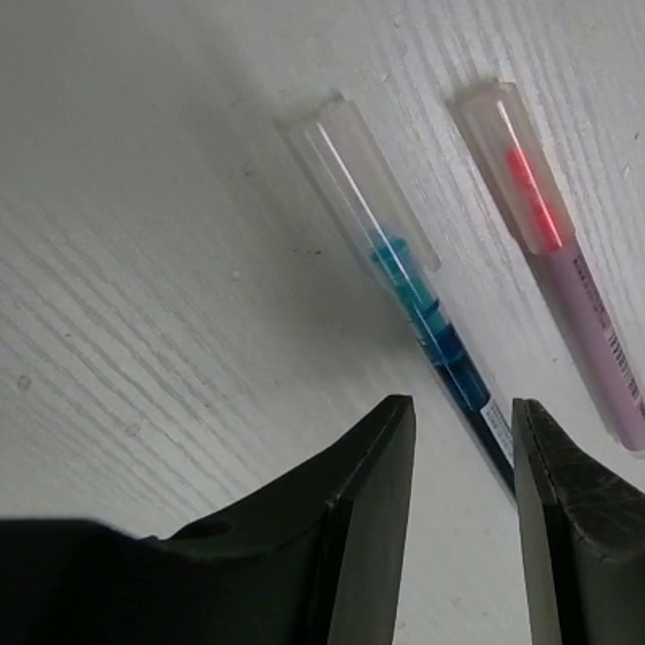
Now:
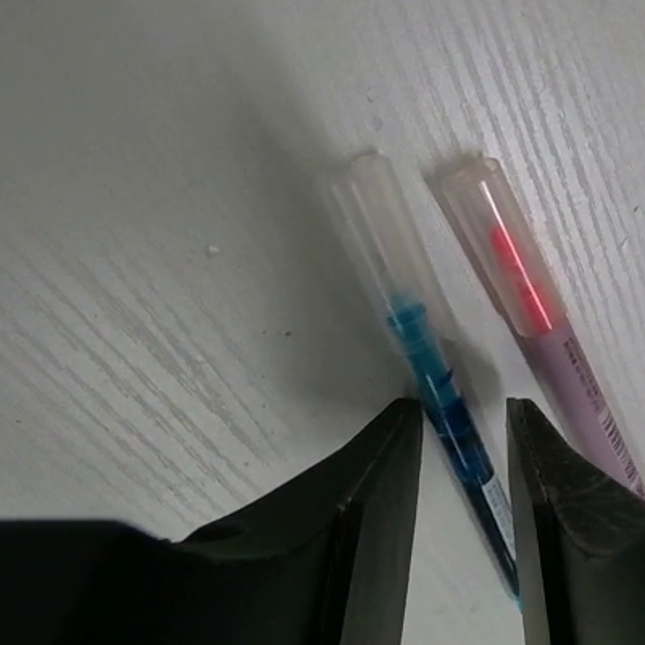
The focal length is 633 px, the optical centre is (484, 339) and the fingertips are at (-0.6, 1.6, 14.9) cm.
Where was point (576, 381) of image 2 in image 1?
[584, 297]
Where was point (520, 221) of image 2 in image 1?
[533, 143]
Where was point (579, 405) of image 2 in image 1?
[586, 321]
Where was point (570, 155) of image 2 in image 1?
[576, 84]
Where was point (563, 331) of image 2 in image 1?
[572, 249]
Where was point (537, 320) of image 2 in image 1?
[548, 237]
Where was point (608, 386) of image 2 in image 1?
[612, 308]
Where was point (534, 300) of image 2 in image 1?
[546, 218]
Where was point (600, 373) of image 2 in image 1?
[605, 293]
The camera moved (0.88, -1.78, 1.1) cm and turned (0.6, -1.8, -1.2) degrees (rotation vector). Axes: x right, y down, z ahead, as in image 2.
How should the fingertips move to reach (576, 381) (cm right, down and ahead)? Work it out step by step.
Match in image 1: (584, 297)
Lens distortion: small
Without the rotation = (584, 297) rotated by (-0.6, 1.8, 1.2) degrees = (605, 306)
Shift in y = 306 - 381 = -75 px
Pixels from centre = 306 - 339 = -33 px
Depth = (focal length · move down - pixels from centre · move ahead) / shift = (633 · (-1.78) - (-33) · 1.1) / (-75) = (-1126.74 - (-36.3)) / (-75) = -1090.44 / (-75) = 14.5 cm
Right of the camera = (x - centre x) · depth / focal length = (576 - 484) · 14.5 / 633 = 2.1 cm
Down from the camera = (y - centre y) · depth / focal length = (381 - 339) · 14.5 / 633 = 1.0 cm
Offset = (right, down, depth) - fingertips = (2.1, 1.0, 14.5) - (-0.6, 1.6, 14.9) = (2.7, -0.6, -0.4) cm
Would the fingertips close on that exact spot? maybe
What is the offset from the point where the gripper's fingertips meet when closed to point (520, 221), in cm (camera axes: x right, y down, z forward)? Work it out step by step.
Match in image 1: (533, 143)
Lens distortion: small
Without the rotation = (533, 143) rotated by (-0.6, 1.8, 1.2) degrees = (557, 151)
Shift in y = 151 - 221 = -70 px
Pixels from centre = 151 - 339 = -188 px
Depth = (focal length · move down - pixels from centre · move ahead) / shift = (633 · (-1.78) - (-188) · 1.1) / (-70) = (-1126.74 - (-206.8)) / (-70) = -919.94 / (-70) = 13.1 cm
Right of the camera = (x - centre x) · depth / focal length = (520 - 484) · 13.1 / 633 = 0.7 cm
Down from the camera = (y - centre y) · depth / focal length = (221 - 339) · 13.1 / 633 = -2.4 cm
Offset = (right, down, depth) - fingertips = (0.7, -2.4, 13.1) - (-0.6, 1.6, 14.9) = (1.3, -4.0, -1.8) cm
Would the fingertips close on that exact spot? no
